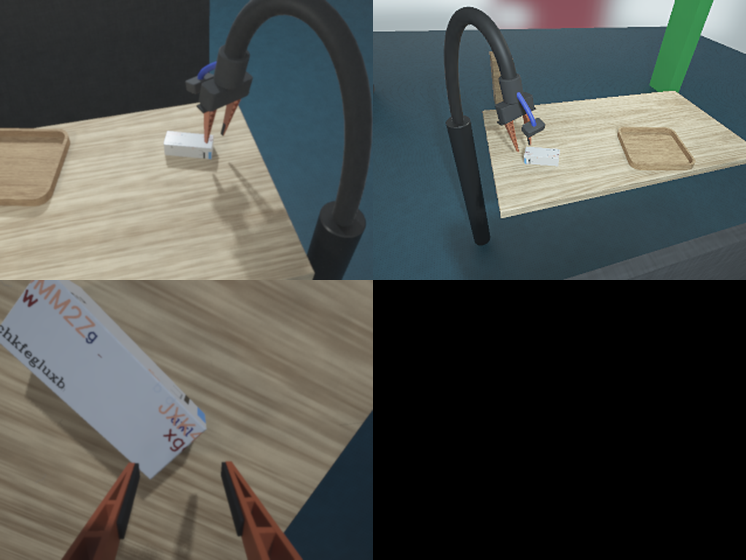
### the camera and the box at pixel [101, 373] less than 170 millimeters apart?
Yes.

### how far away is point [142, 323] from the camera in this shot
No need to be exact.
145 millimeters.

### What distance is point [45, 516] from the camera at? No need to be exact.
188 millimeters.

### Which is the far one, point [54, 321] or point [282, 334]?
Point [282, 334].

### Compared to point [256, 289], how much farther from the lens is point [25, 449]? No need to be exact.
36 millimeters.

